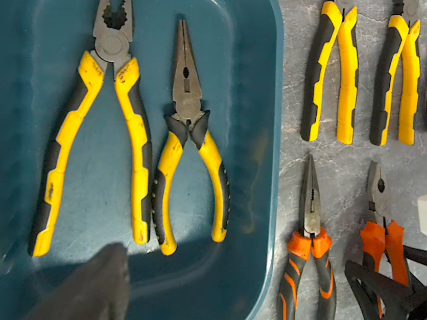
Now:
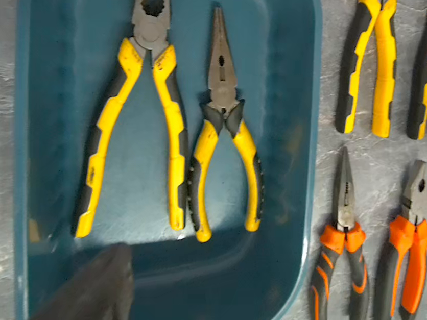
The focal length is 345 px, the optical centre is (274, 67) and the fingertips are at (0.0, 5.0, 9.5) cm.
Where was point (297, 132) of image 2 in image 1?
[261, 142]
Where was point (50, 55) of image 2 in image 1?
[5, 70]
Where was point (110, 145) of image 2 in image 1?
[70, 160]
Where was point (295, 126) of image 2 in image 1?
[260, 136]
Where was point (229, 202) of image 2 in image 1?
[195, 213]
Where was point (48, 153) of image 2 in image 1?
[3, 170]
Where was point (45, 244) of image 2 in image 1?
out of view
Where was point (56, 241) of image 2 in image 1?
[11, 261]
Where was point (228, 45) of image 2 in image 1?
[192, 57]
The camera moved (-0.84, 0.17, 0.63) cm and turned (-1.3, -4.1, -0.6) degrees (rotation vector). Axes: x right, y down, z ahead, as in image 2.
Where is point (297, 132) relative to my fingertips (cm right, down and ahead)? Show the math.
Match in image 1: (261, 142)
Lens distortion: small
Without the rotation = (261, 142) rotated by (1.3, 4.1, 0.6) degrees = (285, 134)
Disparity in x = 285 - 297 = -12 px
Pixels from centre = 285 - 274 = 11 px
Depth = (focal length * move right - pixels from centre * move ahead) / disparity = (345 * (-0.84) - 11 * 0.63) / (-12) = (-289.8 - 6.93) / (-12) = -296.73 / (-12) = 24.7 cm
Right of the camera: about 1.6 cm
Down from the camera: about 4.4 cm
Offset = (right, down, depth) - fingertips = (1.6, 4.4, 24.7) - (0.0, 5.0, 9.5) = (1.6, -0.6, 15.2) cm
Between the fingers? no
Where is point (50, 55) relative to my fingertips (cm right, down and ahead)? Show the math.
Match in image 1: (5, 70)
Lens distortion: small
Without the rotation = (5, 70) rotated by (1.3, 4.1, 0.6) degrees = (43, 60)
Disparity in x = 43 - 50 = -7 px, too small to triangulate
Depth by eye: about 19.5 cm
Right of the camera = (x - centre x) * depth / focal length = (50 - 274) * 19.5 / 345 = -12.7 cm
Down from the camera = (y - centre y) * depth / focal length = (55 - 67) * 19.5 / 345 = -0.7 cm
Offset = (right, down, depth) - fingertips = (-12.7, -0.7, 19.5) - (0.0, 5.0, 9.5) = (-12.7, -5.7, 10.0) cm
Between the fingers? no
